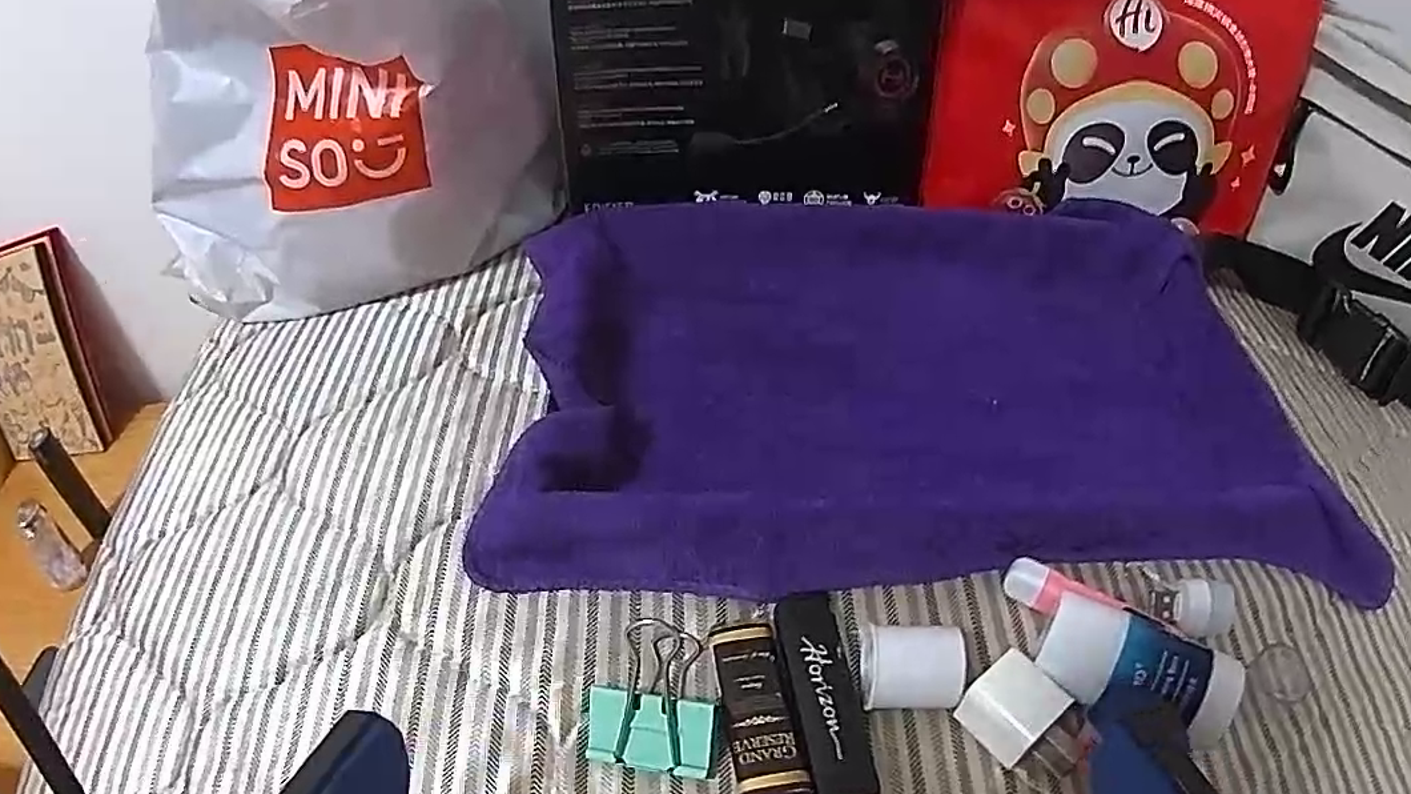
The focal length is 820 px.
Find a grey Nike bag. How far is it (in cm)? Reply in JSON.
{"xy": [1390, 181], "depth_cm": 37.0}
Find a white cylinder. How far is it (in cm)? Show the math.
Location: (909, 662)
Edge pixels: (911, 626), (911, 708)
Apparent size = 708 − 626 = 82 px
Real size ≈ 2.7 cm
Distance = focal length × real size ÷ apparent size = 820 × 2.7 ÷ 82 = 27.0 cm
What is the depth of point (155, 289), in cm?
56.5
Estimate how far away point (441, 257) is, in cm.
42.0
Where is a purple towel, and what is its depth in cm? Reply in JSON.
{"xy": [783, 397], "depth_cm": 36.9}
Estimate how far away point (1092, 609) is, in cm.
26.1
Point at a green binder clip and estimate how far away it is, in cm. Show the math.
Location: (650, 728)
Edge pixels: (589, 694), (698, 699)
Apparent size = √((698 − 589)² + (699 − 694)²) = 109 px
Real size ≈ 3.7 cm
Distance = focal length × real size ÷ apparent size = 820 × 3.7 ÷ 109 = 27.8 cm
